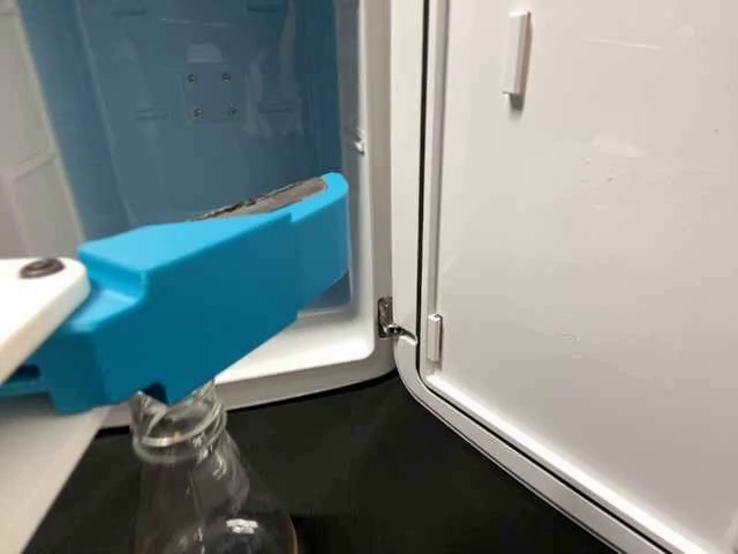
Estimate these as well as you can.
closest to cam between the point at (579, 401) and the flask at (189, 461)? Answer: the flask at (189, 461)
